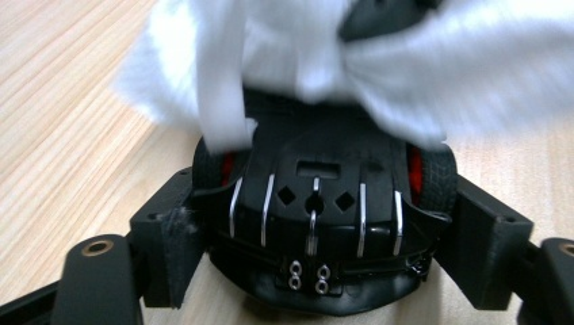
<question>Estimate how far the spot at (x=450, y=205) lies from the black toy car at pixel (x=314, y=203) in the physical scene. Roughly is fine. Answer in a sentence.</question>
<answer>The Euclidean distance from the black toy car at pixel (x=314, y=203) to the spot at (x=450, y=205) measures 3 centimeters.</answer>
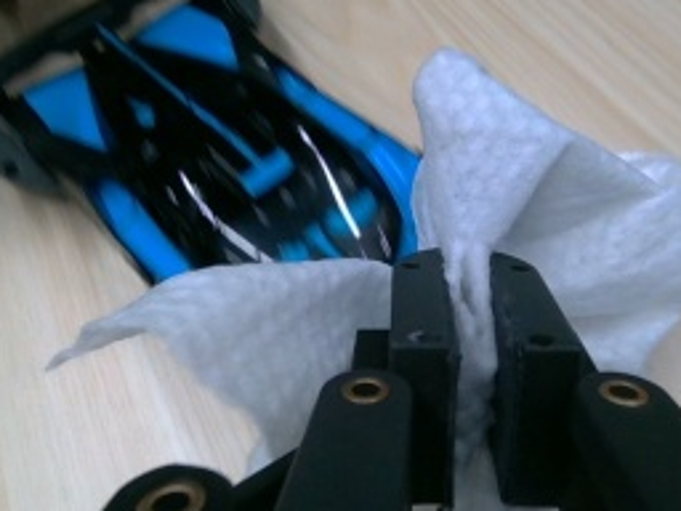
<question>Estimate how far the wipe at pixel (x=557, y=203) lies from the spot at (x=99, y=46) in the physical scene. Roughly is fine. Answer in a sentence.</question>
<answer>The Euclidean distance from the spot at (x=99, y=46) to the wipe at pixel (x=557, y=203) measures 13 centimeters.</answer>
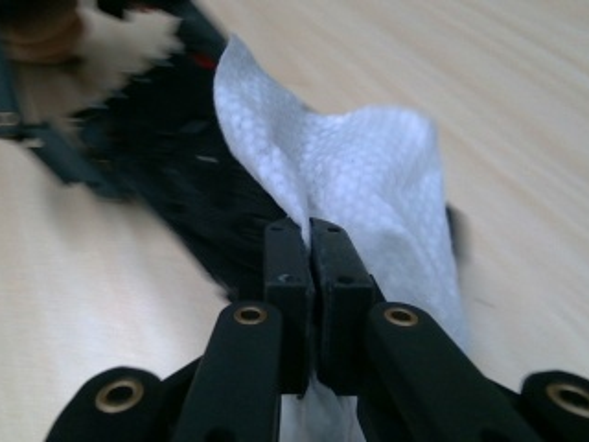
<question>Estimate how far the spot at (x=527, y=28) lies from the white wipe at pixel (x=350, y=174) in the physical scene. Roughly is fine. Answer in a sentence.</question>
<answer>The Euclidean distance from the white wipe at pixel (x=350, y=174) to the spot at (x=527, y=28) measures 18 centimeters.</answer>
